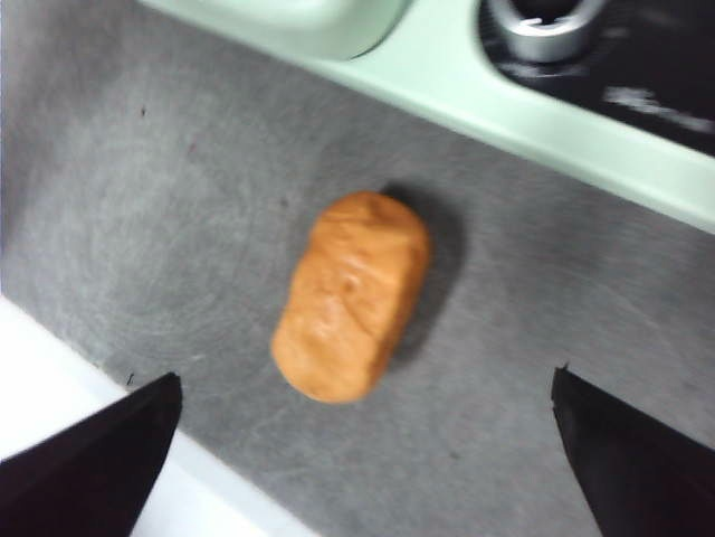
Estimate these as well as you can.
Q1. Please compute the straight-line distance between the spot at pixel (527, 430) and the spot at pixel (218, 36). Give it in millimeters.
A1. 259 millimeters.

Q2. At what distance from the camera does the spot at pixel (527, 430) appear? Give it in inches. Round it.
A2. 9 inches.

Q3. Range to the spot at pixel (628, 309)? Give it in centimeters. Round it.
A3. 21 centimeters.

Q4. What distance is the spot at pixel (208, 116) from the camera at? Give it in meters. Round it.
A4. 0.28 meters.

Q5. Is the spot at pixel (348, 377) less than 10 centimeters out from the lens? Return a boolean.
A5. False

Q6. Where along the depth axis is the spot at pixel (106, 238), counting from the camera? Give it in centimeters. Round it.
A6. 31 centimeters.

